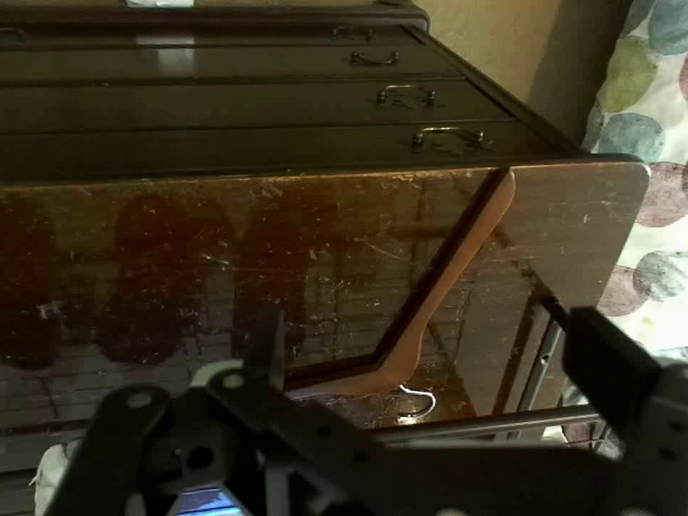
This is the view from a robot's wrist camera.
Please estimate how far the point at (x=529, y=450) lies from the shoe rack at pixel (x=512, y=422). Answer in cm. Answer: 37.9 centimetres.
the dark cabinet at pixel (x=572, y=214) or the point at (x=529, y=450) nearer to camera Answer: The point at (x=529, y=450).
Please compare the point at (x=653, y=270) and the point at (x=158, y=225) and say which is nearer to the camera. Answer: The point at (x=158, y=225).
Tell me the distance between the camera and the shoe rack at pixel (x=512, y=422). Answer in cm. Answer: 44.6 centimetres.
